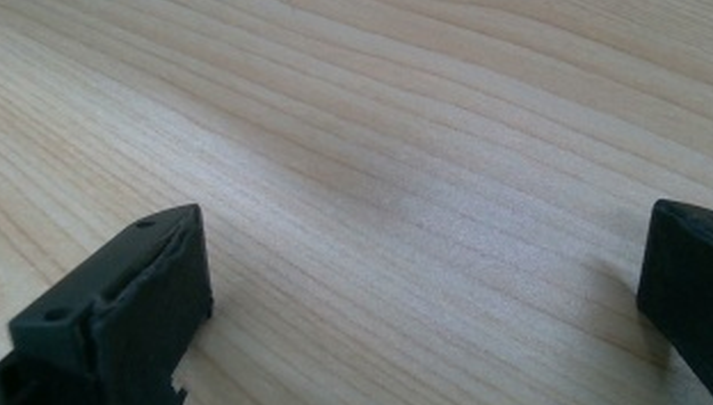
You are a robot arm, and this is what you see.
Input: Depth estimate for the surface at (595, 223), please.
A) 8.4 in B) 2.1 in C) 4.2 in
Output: C
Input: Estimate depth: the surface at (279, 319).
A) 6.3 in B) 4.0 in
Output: B
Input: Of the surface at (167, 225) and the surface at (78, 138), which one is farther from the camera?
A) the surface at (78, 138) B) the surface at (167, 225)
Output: A
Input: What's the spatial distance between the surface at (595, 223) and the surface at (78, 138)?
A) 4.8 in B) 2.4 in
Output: A
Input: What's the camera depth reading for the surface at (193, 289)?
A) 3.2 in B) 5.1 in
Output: A
